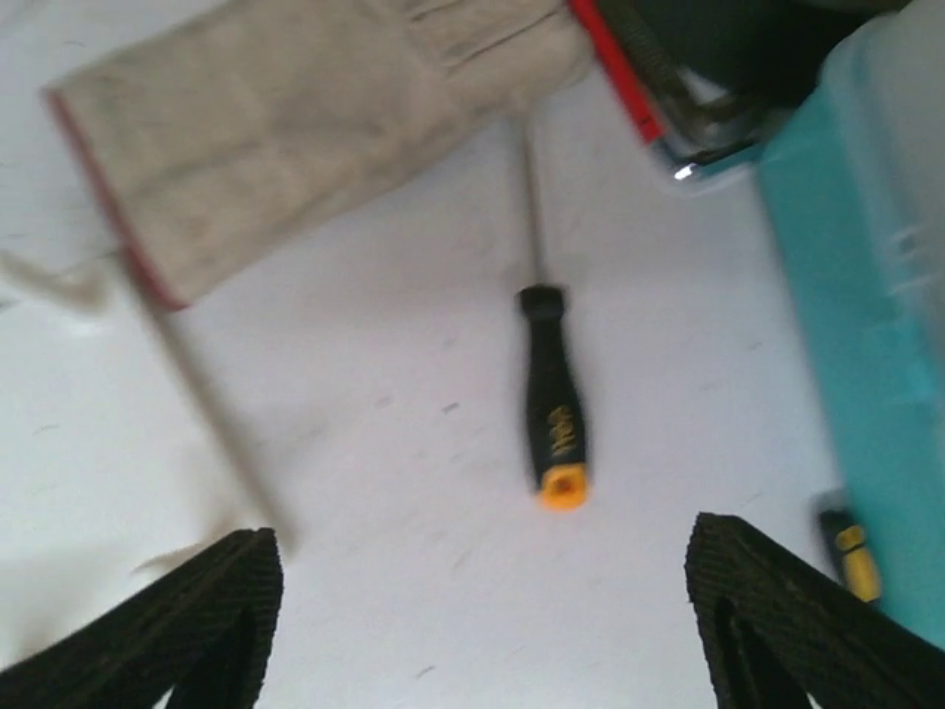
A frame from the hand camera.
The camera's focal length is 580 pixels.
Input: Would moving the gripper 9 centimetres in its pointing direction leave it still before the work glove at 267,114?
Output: Yes.
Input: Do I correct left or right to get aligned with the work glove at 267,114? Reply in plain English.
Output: To grasp the work glove at 267,114, the jaws have to slide left.
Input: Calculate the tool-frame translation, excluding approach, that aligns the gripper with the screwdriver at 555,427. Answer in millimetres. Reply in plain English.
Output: To center the screwdriver at 555,427 on the tool axis, the gripper moves 34 millimetres right and 66 millimetres down.
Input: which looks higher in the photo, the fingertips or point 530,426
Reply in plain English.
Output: Point 530,426 is higher in the photo.
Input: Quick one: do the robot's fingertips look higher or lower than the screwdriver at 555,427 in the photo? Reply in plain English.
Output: The robot's fingertips are lower in the photo.
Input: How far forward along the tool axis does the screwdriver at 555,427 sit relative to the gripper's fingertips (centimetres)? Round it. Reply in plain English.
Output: The forward distance from the fingertips along the approach axis to the screwdriver at 555,427 is 13 centimetres.
